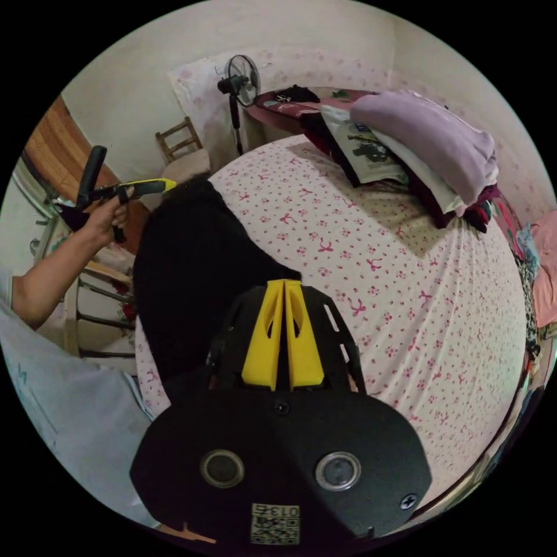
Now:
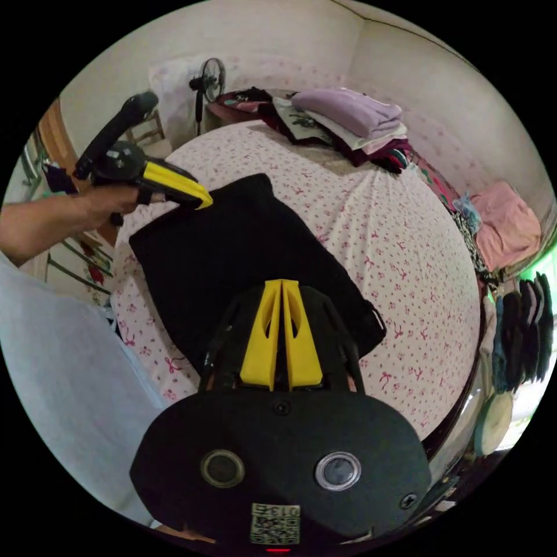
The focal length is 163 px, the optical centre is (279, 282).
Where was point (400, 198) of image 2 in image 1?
[482, 281]
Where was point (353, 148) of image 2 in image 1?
[444, 209]
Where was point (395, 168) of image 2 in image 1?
[481, 225]
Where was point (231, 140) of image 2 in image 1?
[266, 178]
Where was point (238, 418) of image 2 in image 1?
on the gripper
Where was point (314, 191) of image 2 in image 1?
[380, 304]
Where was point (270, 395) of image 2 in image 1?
on the gripper
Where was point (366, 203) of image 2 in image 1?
[445, 314]
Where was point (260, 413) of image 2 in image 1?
on the gripper
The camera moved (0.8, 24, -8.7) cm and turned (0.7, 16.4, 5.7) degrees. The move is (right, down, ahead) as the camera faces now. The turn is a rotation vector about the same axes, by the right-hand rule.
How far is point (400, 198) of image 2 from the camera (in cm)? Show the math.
Match in image 1: (482, 281)
Lens distortion: too large to triangulate
Depth by eye ≈ 42.3 cm
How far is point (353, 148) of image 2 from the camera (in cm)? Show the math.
Match in image 1: (444, 209)
Lens distortion: too large to triangulate
Depth by eye ≈ 35.7 cm
